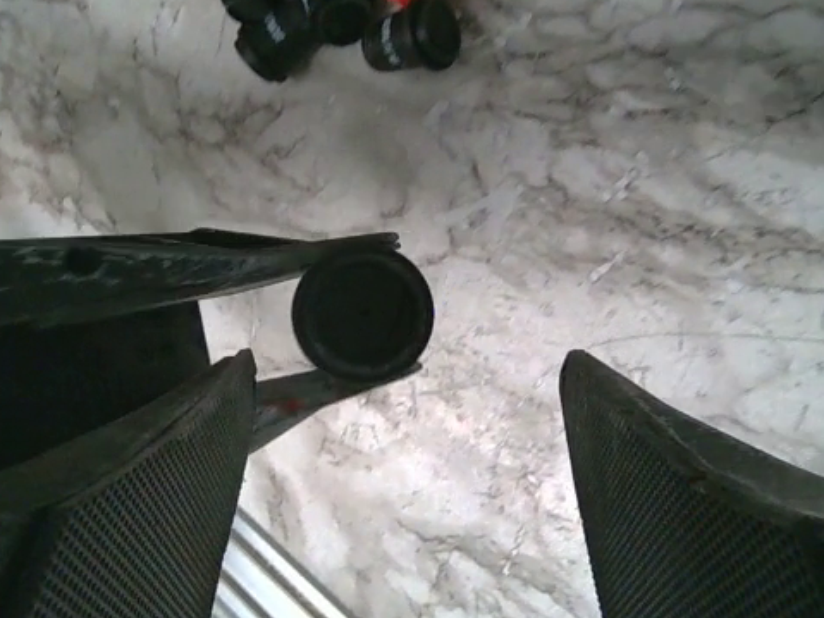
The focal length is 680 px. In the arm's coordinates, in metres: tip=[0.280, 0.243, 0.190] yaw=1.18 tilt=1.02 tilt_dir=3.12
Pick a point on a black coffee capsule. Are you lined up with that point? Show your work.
Black coffee capsule: pixel (420, 37)
Where the gripper would land if it went straight down: (607, 346)
Gap right in the picture ≈ -0.070 m
Gap up in the picture ≈ 0.139 m
Picture right, in the arm's axes = (cos(yaw), sin(yaw)) = (cos(1.18), sin(1.18)) = (0.381, 0.925)
Picture up, in the arm's axes = (-sin(yaw), cos(yaw)) = (-0.925, 0.381)
Move = gap right × picture right + gap up × picture up = -0.070 × (0.381, 0.925) + 0.139 × (-0.925, 0.381) = (-0.155, -0.012) m
Goal = tip + move = (0.280, 0.243) + (-0.155, -0.012) = (0.125, 0.231) m
Length of the move = √((-0.155)² + (-0.012)²) = 0.155 m
Lined up (within 0.02 m)? 0.155 ≥ 0.02, so no
